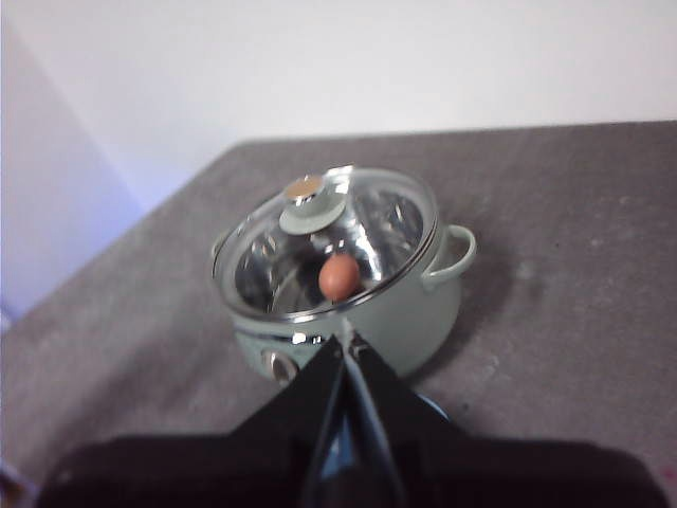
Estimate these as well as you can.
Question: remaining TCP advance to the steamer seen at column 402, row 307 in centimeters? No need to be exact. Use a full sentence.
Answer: The along-axis distance from the fingertips to the steamer seen at column 402, row 307 works out to 26cm.

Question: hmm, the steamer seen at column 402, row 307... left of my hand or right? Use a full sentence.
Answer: For alignment with the steamer seen at column 402, row 307, the direction of travel is right.

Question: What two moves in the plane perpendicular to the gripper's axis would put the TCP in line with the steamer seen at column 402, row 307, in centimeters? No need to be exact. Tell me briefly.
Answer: Go 5cm right and 12cm down.

